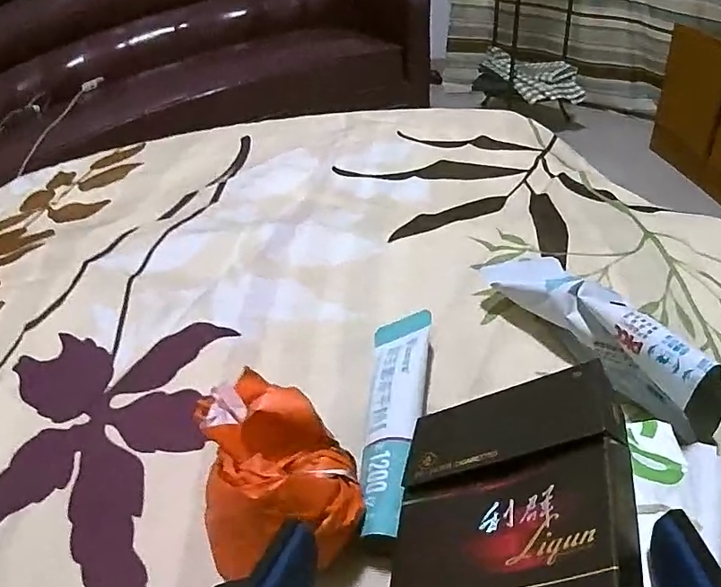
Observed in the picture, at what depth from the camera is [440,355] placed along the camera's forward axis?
0.632 feet

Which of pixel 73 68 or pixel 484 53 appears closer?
pixel 73 68

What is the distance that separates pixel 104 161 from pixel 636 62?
205.3 centimetres

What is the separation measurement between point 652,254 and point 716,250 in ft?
0.13

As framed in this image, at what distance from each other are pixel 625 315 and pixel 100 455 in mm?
183

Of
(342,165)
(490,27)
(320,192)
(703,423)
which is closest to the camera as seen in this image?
(703,423)

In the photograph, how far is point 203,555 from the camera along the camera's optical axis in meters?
0.14

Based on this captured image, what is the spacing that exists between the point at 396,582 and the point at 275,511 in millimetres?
32

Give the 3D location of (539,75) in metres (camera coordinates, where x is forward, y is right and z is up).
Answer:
(1.785, 0.589, 0.795)

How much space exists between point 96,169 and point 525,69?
1732 millimetres

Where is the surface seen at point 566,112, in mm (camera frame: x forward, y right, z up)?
(1986, 767, 738)

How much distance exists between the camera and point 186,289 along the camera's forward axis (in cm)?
23.7

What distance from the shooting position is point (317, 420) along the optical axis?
134mm

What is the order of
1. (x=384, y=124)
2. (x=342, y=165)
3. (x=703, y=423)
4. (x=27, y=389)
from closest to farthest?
1. (x=703, y=423)
2. (x=27, y=389)
3. (x=342, y=165)
4. (x=384, y=124)

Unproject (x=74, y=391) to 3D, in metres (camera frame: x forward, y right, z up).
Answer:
(0.198, -0.117, -0.033)

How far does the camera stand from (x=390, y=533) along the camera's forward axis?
128mm

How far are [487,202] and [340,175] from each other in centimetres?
9.8

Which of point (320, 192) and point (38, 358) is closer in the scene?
point (38, 358)

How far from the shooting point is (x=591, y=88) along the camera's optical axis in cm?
194.8

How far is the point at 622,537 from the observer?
3.49 inches

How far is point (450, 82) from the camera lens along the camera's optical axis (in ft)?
7.26

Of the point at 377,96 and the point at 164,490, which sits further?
the point at 377,96

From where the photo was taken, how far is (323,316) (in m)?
0.21
